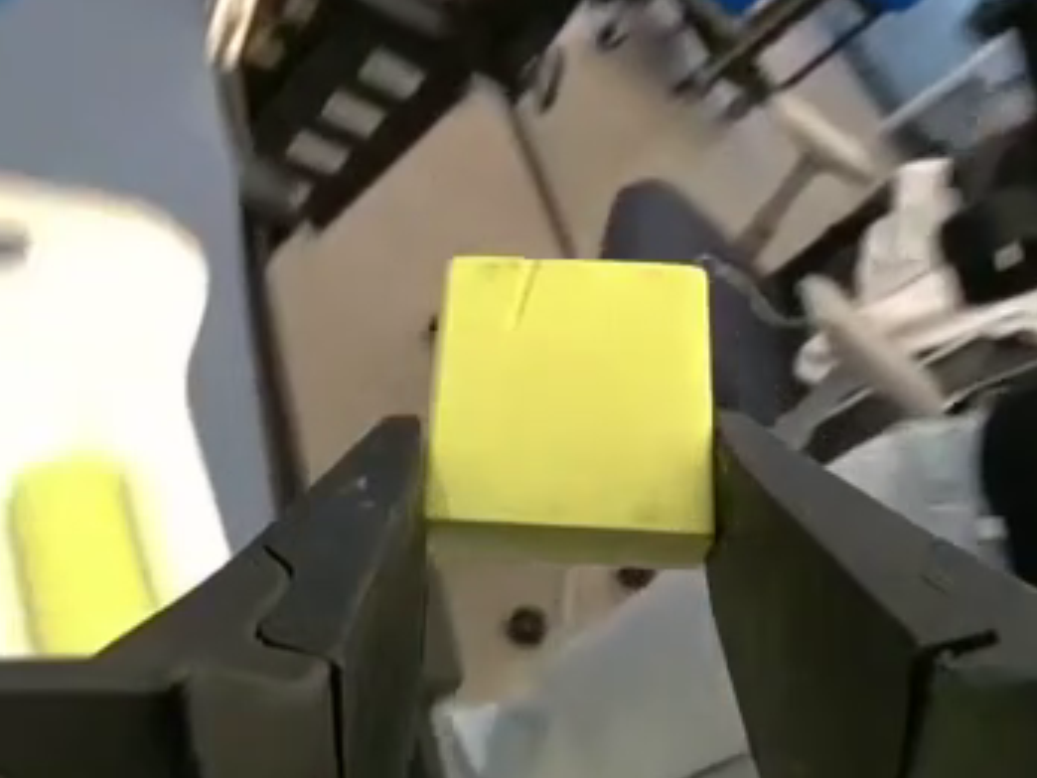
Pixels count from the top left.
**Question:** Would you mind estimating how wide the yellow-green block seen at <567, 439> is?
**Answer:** ~2.9 cm

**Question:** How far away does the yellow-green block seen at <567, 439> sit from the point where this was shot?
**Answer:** ~9.9 cm

